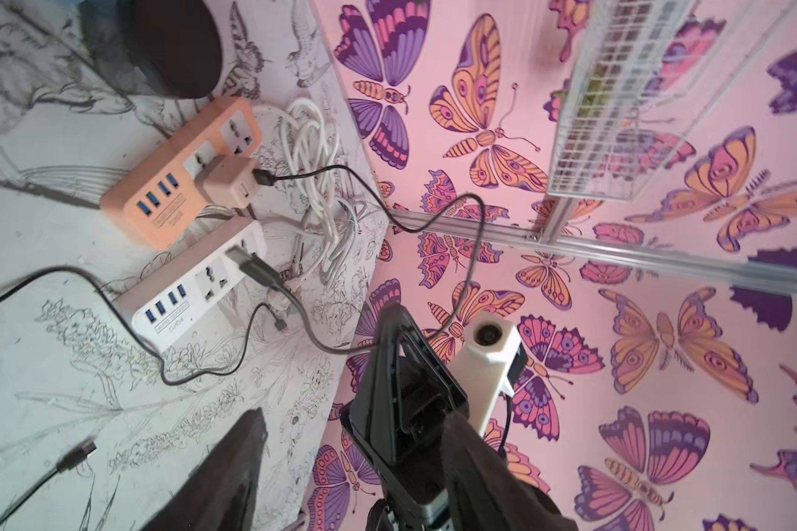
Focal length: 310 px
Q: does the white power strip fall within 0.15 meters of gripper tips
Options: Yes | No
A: No
